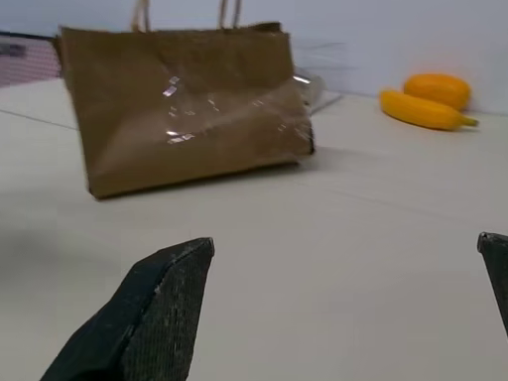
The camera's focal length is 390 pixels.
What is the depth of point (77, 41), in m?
0.318
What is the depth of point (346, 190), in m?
0.376
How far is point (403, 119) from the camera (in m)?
0.584
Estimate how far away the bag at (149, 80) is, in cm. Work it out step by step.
Real span ~ 20.1 cm
Opposite edges: (71, 95), (290, 56)
Span in the image = sqrt((290 - 71)**2 + (95 - 56)**2) = 222 px
Depth = focal length * real span / span in the image = 390 * 20.1 / 222 = 35.3 cm
